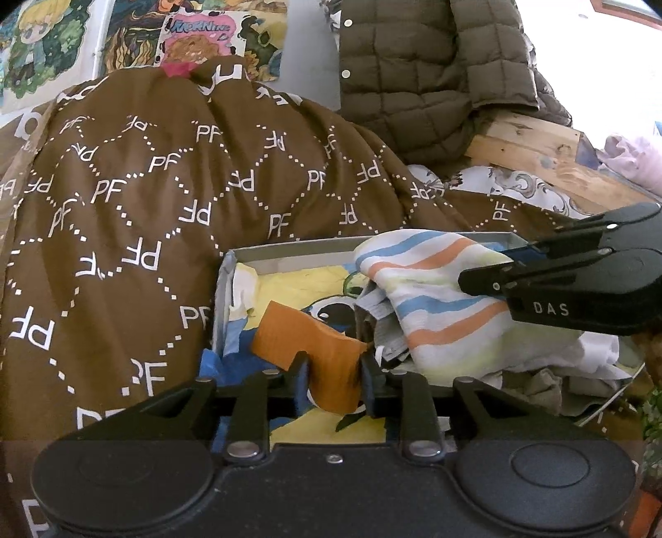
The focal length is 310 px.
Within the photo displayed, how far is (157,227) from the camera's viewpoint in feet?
0.774

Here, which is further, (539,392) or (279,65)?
(279,65)

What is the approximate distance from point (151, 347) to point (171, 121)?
273mm

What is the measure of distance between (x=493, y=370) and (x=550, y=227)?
33.4 centimetres

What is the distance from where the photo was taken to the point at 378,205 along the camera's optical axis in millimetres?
391

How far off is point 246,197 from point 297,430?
0.778 feet

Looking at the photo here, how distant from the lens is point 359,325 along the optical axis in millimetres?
217

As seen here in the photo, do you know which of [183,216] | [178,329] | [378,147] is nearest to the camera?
[178,329]

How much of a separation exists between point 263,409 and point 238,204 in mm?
269

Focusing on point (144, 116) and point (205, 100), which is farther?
point (205, 100)

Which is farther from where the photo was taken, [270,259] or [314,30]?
[314,30]

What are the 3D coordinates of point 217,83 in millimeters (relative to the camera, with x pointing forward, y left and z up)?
(356, 172, 297)

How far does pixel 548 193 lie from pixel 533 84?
224mm

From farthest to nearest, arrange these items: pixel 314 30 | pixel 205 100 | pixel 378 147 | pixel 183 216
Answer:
pixel 314 30 → pixel 378 147 → pixel 205 100 → pixel 183 216

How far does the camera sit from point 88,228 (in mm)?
179

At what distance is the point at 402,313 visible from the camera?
0.181m

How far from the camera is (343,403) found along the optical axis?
0.131 meters

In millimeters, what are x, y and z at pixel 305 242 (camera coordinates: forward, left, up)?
(315, 29, 45)

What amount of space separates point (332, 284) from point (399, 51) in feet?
1.890

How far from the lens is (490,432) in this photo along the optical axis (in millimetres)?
61

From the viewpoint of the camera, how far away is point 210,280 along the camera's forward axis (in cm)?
26.7

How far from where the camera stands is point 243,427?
6.7 centimetres

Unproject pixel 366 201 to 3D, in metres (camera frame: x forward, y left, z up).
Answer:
(0.390, -0.041, 0.111)
